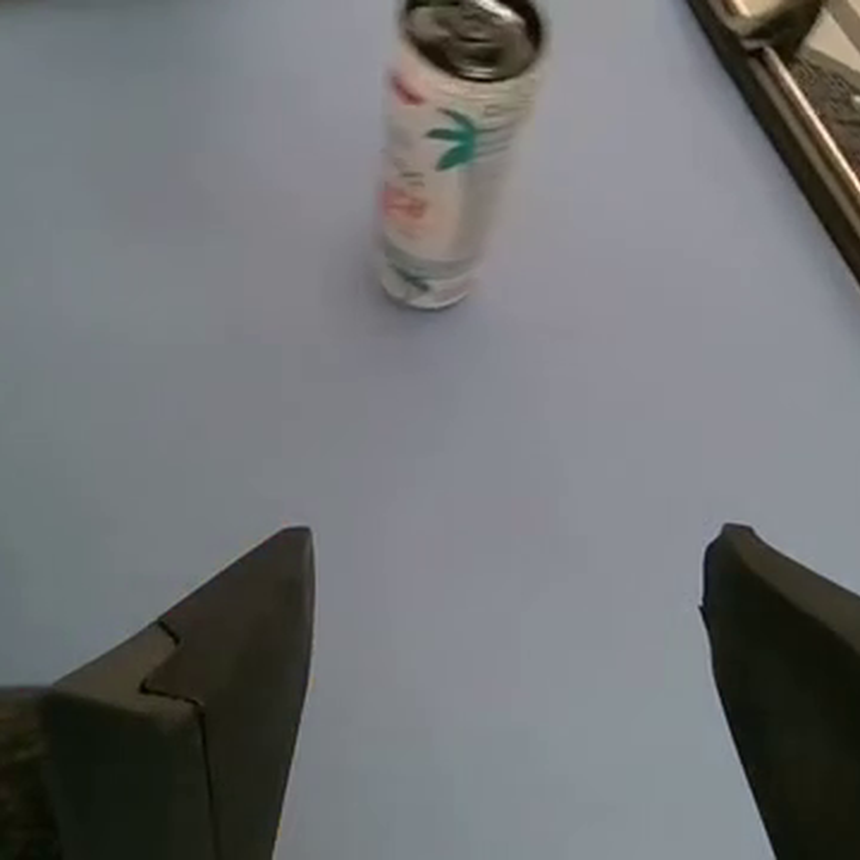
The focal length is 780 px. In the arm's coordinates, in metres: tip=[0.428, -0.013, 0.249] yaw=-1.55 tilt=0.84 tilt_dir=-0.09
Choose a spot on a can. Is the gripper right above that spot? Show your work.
Can: at (447, 146)
Where the gripper would land: (398, 740)
Error right in the image ≈ 0.005 m
Error up in the image ≈ 0.206 m
Image right, in the arm's axes = (cos(yaw), sin(yaw)) = (cos(-1.55), sin(-1.55)) = (0.021, -1.000)
Image up, in the arm's axes = (-sin(yaw), cos(yaw)) = (1.000, 0.021)
Move = error right × image right + error up × image up = 0.005 × (0.021, -1.000) + 0.206 × (1.000, 0.021) = (0.206, -0.001) m
Goal = tip + move = (0.428, -0.013) + (0.206, -0.001) = (0.634, -0.014) m
Distance to move = √(0.206² + (-0.001)²) = 0.206 m
Lined up (within 0.02 m)? 0.206 ≥ 0.02, so no
